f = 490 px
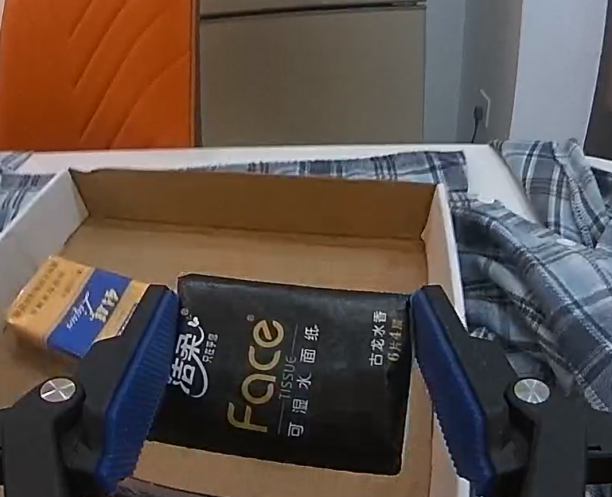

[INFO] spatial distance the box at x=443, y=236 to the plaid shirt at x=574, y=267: 7.0 centimeters
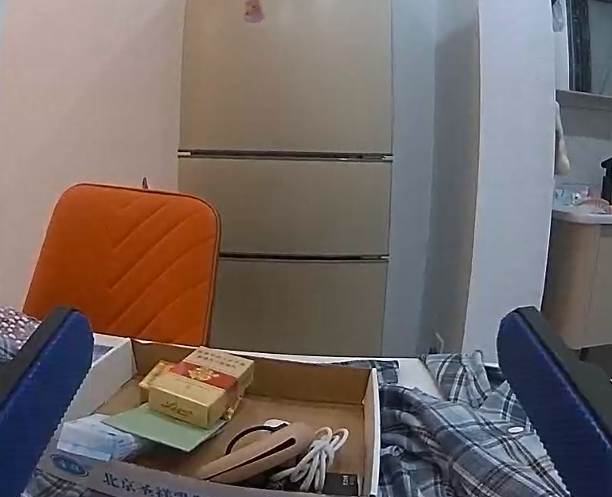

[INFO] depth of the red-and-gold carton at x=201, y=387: 38.2 centimeters
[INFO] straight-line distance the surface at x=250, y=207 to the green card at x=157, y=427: 86.7 centimeters
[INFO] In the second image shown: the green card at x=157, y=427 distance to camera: 33.9 centimeters
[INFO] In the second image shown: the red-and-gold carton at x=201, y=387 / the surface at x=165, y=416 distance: 3.8 centimeters
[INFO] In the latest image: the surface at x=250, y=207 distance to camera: 117.3 centimeters
